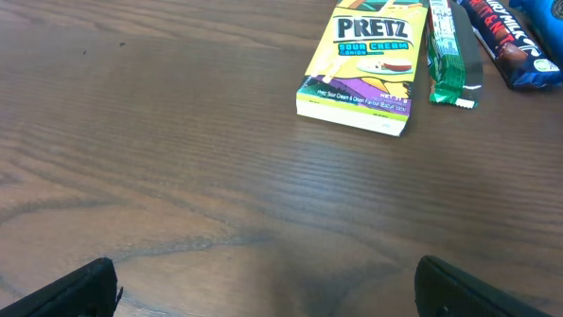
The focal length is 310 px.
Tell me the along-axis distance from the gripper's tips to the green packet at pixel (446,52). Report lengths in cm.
18.1 centimetres
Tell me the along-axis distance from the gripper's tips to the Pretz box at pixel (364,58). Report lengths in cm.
17.9 centimetres
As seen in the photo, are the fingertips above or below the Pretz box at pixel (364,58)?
below
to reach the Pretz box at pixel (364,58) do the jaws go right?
yes
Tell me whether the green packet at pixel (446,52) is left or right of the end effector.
right
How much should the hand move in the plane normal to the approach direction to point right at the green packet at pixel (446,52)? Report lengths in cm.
right: 14.2 centimetres and up: 5.5 centimetres
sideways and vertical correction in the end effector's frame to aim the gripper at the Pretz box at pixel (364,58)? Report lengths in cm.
right: 7.9 centimetres and up: 5.1 centimetres
